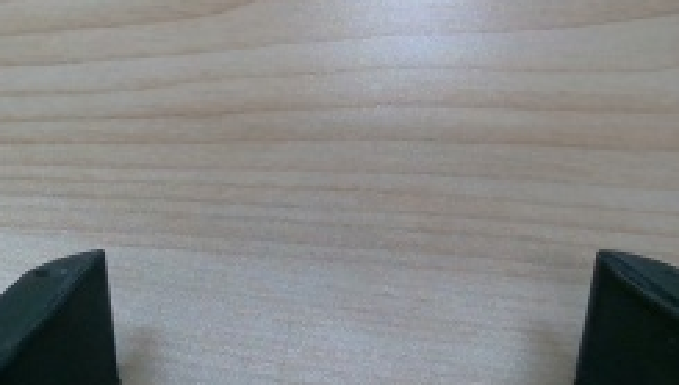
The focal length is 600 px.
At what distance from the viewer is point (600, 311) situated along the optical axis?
0.084 metres

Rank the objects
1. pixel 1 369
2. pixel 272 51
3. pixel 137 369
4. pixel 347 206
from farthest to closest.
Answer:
pixel 272 51
pixel 347 206
pixel 137 369
pixel 1 369

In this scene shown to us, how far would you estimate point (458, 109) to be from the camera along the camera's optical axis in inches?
5.28

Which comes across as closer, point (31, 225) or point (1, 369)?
point (1, 369)

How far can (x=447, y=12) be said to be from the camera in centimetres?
15.1

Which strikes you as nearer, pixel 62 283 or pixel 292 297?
pixel 62 283

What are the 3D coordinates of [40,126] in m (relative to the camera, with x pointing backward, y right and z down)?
(-0.126, -0.064, -0.014)

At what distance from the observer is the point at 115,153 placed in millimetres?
123

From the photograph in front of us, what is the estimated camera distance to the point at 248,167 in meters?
0.123

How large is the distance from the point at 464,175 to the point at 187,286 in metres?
0.059

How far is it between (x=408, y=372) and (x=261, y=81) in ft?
0.234

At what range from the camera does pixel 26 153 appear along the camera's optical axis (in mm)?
122

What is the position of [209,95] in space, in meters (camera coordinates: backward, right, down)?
(-0.133, -0.029, -0.021)

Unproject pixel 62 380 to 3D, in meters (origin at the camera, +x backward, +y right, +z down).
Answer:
(-0.070, -0.034, 0.023)

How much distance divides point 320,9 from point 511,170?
0.199 feet

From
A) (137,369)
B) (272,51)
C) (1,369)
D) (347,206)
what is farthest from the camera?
(272,51)

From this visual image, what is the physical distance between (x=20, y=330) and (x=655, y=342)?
7.5 cm

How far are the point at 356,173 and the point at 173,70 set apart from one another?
4.9 centimetres

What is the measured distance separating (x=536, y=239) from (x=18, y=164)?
10.4cm

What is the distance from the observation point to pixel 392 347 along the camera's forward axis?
10.3 centimetres

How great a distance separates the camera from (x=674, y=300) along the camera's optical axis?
7.3 cm

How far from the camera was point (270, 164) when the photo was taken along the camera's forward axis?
12.3 cm
